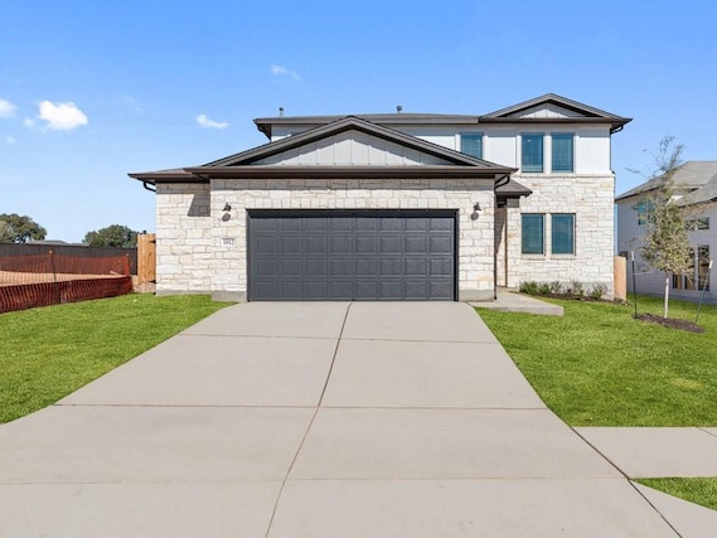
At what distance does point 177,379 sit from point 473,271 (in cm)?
914

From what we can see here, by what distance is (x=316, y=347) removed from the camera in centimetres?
898

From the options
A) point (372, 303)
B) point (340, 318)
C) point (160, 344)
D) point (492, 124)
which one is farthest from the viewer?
point (492, 124)

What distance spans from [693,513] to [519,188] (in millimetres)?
15454

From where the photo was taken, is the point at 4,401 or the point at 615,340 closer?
the point at 4,401

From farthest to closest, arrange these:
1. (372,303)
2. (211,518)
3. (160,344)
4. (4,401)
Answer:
(372,303) > (160,344) > (4,401) > (211,518)

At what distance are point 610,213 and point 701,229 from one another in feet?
19.7

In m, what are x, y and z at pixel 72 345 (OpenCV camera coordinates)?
(-5.76, 1.55, 9.16)

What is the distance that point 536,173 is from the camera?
19491mm

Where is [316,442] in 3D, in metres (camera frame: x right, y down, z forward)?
(-0.46, 1.91, 4.95)

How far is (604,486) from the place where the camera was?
3969 mm

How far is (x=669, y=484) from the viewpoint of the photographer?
4011mm

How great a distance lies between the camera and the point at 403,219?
13730 mm

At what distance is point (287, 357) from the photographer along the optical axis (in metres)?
8.37

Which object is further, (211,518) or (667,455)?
(667,455)

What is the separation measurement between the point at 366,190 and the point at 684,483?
1103 cm

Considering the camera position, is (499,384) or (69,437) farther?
(499,384)

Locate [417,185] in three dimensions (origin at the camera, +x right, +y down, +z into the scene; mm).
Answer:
(1819, -2548, 13682)

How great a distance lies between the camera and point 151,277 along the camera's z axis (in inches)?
681

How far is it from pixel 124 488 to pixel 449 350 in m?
6.11

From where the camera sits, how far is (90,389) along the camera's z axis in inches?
264

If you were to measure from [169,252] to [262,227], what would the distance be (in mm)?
4287

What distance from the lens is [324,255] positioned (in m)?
13.8
